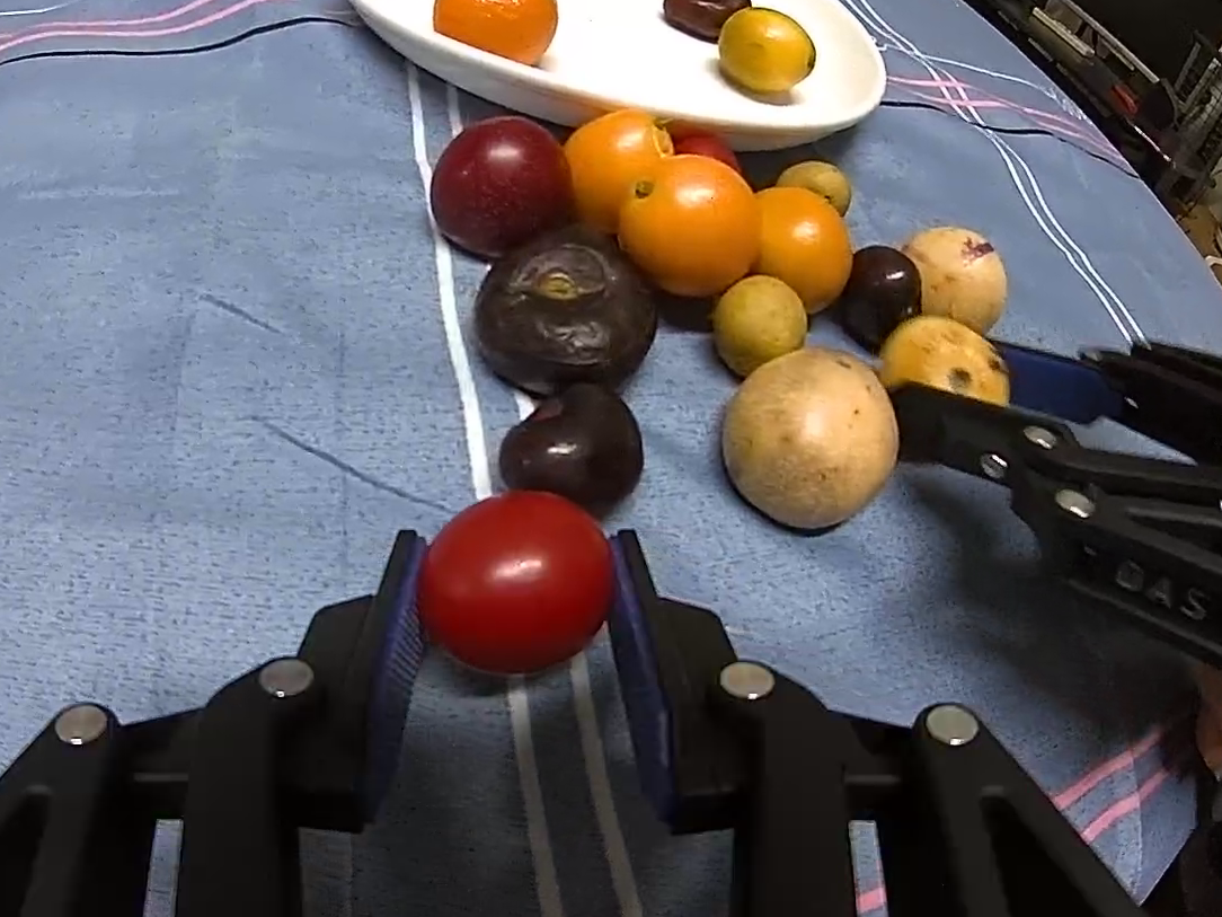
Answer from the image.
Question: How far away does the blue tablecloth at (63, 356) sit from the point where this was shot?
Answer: Approximately 15.4 centimeters.

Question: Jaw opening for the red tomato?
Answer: Approximately 3.1 centimeters.

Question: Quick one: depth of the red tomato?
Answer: Approximately 10.0 centimeters.

